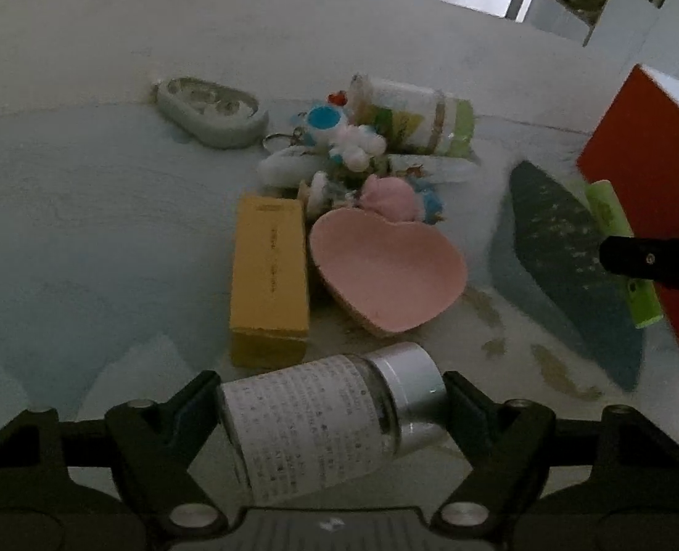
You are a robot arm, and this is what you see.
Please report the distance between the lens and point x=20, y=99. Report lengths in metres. The camera is 0.245 m from point x=20, y=99.
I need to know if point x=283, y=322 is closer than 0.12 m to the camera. no
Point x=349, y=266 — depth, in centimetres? Approximately 20.5 cm.
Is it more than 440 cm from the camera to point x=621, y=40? no
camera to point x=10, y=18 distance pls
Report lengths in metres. Roughly 0.296 m from the viewpoint.
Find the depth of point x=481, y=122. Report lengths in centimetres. It's roughly 34.8 cm from the lens.
